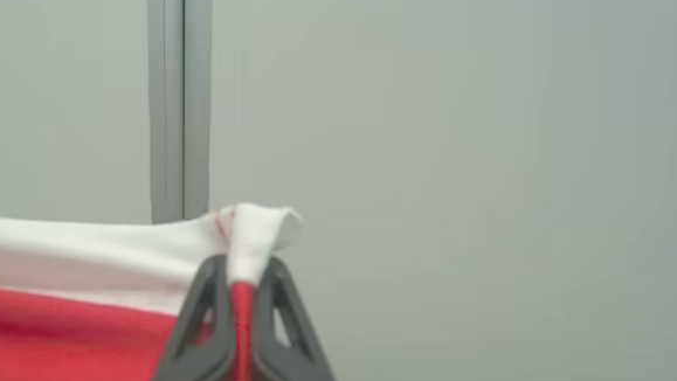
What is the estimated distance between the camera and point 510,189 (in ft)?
1.94

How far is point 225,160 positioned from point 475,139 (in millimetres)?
254

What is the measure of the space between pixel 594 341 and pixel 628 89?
0.25 meters

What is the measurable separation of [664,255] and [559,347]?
132mm

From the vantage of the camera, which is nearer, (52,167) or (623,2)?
(623,2)

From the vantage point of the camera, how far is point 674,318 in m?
0.60

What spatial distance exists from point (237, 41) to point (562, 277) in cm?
40.5

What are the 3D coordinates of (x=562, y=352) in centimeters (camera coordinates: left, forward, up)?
(-22.8, 60.9, -16.7)

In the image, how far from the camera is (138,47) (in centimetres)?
59.3

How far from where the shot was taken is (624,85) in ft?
1.88

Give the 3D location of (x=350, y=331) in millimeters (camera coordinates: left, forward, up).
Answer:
(-11, 620, -154)

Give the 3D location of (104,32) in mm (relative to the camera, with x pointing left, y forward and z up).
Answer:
(251, 592, 171)

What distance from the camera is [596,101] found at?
1.893ft

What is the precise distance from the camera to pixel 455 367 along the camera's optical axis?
618 millimetres

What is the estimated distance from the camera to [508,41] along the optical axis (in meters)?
0.57

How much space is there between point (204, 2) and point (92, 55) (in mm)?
136

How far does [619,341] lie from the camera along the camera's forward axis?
60.4 centimetres

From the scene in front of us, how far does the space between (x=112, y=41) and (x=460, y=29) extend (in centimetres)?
35.4

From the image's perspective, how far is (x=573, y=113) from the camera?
1.901 feet
